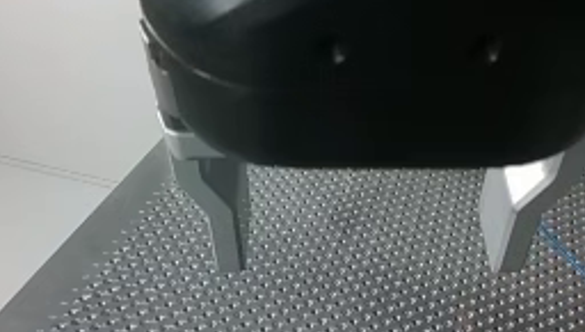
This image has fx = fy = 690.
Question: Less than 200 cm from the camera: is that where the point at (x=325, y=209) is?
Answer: Yes.

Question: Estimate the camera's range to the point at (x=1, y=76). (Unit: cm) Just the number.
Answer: 192.6

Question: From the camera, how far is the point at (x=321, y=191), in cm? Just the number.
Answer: 86.5

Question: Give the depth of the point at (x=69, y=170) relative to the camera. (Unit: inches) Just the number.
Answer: 80.6

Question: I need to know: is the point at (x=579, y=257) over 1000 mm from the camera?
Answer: No.

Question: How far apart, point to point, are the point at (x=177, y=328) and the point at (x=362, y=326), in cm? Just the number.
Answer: 17.9

